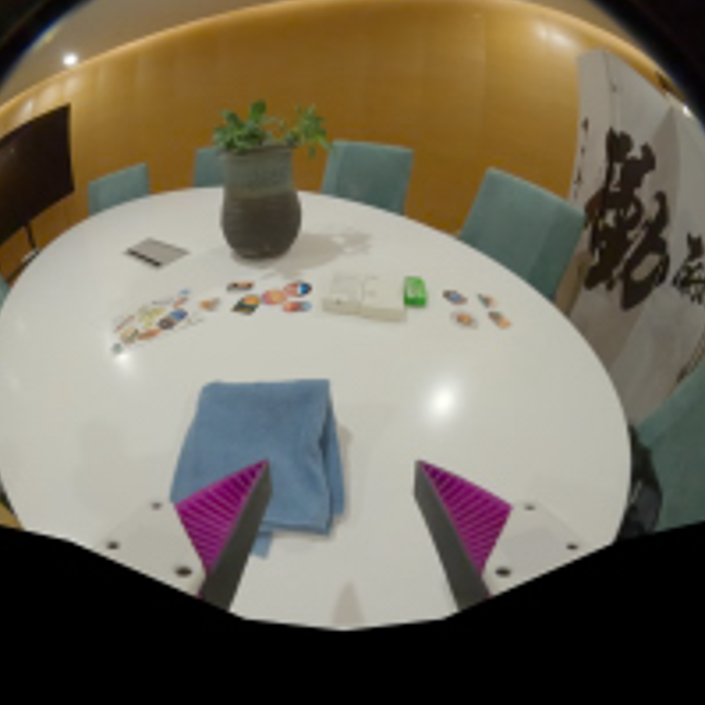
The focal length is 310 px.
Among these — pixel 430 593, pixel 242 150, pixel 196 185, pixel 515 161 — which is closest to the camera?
pixel 430 593

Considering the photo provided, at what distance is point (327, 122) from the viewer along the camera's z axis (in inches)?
86.65

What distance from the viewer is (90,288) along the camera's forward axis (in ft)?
2.074

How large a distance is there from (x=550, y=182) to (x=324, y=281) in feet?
6.965

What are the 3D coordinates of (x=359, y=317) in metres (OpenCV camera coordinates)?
(0.013, -0.065, 0.570)

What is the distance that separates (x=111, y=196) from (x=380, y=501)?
227.2cm

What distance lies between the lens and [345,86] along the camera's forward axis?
1931 mm

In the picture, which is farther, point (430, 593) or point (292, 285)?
point (292, 285)

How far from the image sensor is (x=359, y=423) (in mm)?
403

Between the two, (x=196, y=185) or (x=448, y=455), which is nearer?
(x=448, y=455)

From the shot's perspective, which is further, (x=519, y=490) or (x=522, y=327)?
(x=522, y=327)

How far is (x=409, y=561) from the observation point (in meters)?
0.270

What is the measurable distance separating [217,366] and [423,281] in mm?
447

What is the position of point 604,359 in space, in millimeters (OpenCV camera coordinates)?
(1281, 40, 1175)

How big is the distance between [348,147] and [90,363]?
1.528 m

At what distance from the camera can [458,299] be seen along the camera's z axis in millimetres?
642

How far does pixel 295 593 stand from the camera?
23.7 centimetres

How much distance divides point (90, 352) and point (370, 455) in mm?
572

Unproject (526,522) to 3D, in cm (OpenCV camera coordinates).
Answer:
(6.2, 6.0, 8.4)

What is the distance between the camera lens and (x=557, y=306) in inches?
47.74

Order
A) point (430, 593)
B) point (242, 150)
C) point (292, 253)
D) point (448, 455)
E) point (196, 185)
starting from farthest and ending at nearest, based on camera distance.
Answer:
1. point (196, 185)
2. point (292, 253)
3. point (242, 150)
4. point (448, 455)
5. point (430, 593)

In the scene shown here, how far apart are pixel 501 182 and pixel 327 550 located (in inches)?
52.61

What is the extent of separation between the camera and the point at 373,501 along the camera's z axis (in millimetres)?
324
